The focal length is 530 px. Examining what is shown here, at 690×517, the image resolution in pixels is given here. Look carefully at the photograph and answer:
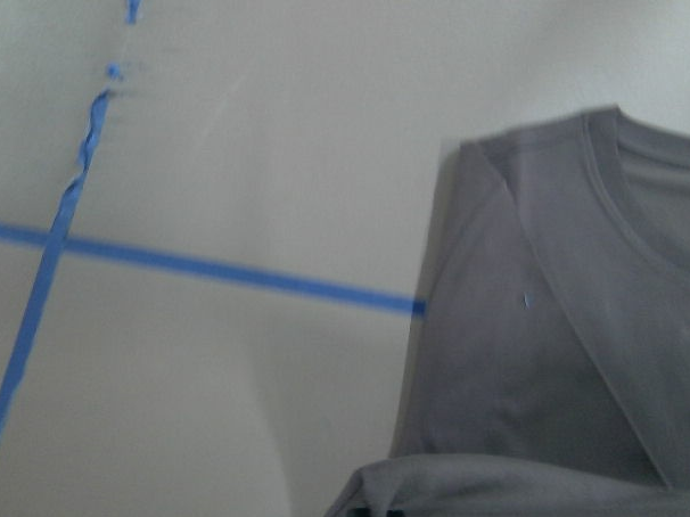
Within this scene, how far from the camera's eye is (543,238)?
1.048 feet

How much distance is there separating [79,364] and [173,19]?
0.220 meters

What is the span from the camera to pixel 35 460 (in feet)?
0.884

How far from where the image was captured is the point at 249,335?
294 millimetres

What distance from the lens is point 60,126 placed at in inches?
12.34

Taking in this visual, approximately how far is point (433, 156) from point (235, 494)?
0.224m

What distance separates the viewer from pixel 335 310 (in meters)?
0.301

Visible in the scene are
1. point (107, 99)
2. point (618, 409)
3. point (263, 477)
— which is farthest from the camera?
point (107, 99)

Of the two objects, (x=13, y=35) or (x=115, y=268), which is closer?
(x=115, y=268)

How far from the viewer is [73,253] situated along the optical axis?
296mm

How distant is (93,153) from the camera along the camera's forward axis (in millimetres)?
311

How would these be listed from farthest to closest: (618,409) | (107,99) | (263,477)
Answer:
(107,99) > (618,409) > (263,477)

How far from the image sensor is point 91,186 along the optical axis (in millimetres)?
306

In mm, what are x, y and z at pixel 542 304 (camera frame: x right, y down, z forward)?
(115, 27, 310)

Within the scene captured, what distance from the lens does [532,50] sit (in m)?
0.355

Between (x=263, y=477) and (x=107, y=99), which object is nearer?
(x=263, y=477)

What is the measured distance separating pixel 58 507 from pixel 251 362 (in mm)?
119

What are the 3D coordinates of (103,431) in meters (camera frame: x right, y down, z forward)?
(-0.127, 0.090, 0.276)

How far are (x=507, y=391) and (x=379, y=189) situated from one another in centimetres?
13.7

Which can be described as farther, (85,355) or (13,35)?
(13,35)

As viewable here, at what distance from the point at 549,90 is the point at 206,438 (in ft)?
0.983

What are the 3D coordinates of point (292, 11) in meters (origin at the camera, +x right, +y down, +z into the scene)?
(-0.035, -0.162, 0.346)
